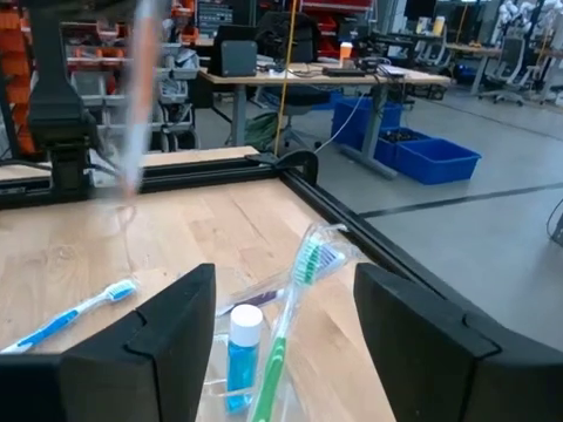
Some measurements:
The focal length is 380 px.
Input: Quick one: depth of the blue white-capped tube at x=244, y=338? Roughly is fine. Reply in plain English.
Output: I'd say 0.26 m.
Input: Quick one: depth of pixel x=241, y=399? Roughly is fine. Reply in plain English.
Output: I'd say 0.29 m.
Input: Quick one: depth of pixel x=4, y=258? Roughly is fine. Reply in plain English.
Output: I'd say 0.43 m.
